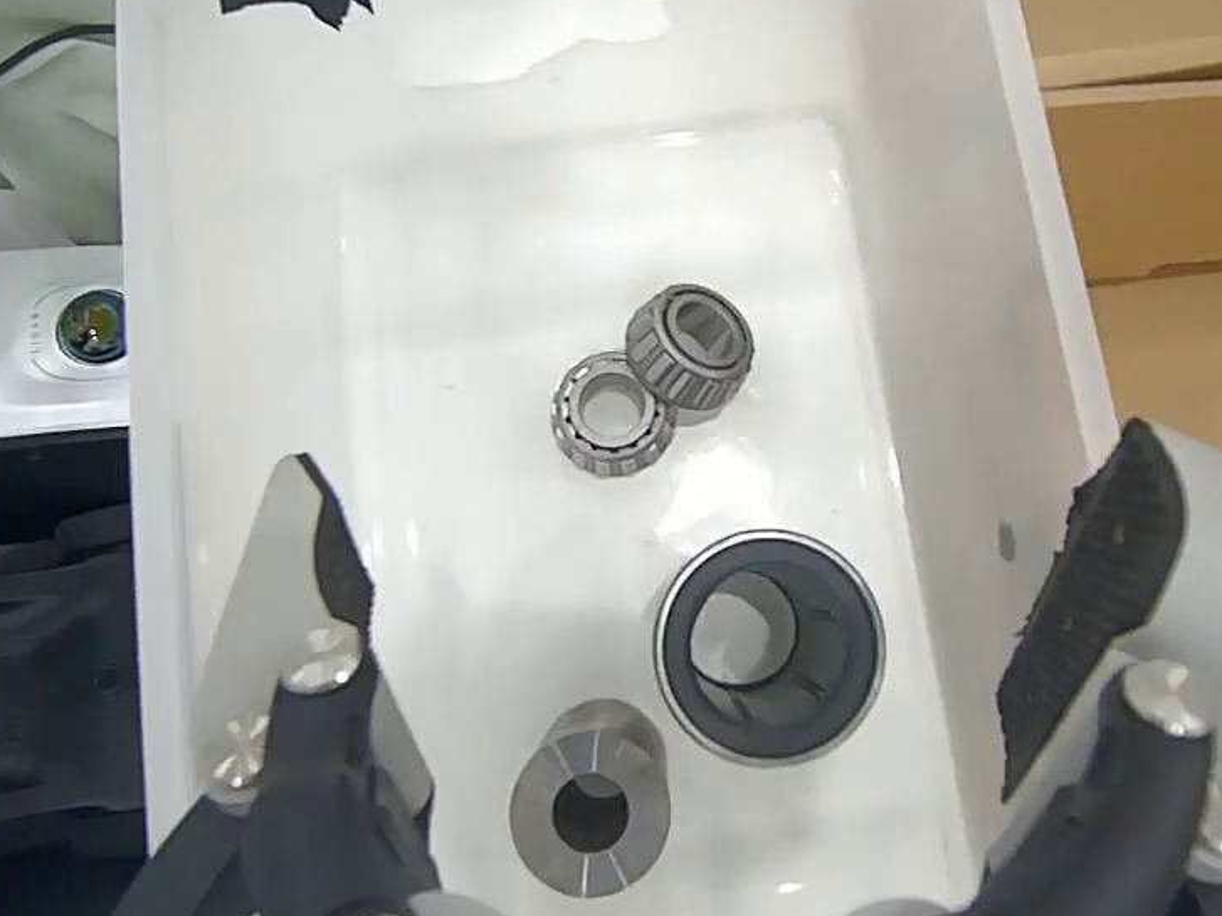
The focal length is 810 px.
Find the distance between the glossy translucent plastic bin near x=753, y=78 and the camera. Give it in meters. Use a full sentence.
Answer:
The glossy translucent plastic bin near x=753, y=78 lies at roughly 0.249 m from the camera.
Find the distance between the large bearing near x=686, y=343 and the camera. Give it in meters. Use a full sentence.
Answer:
The large bearing near x=686, y=343 lies at roughly 0.229 m from the camera.
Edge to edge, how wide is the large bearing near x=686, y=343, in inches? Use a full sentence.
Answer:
Width-wise, the large bearing near x=686, y=343 comes in at 1.4 in.
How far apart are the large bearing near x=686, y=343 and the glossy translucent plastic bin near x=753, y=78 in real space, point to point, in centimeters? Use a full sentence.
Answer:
The Euclidean distance from the large bearing near x=686, y=343 to the glossy translucent plastic bin near x=753, y=78 measures 9.0 cm.
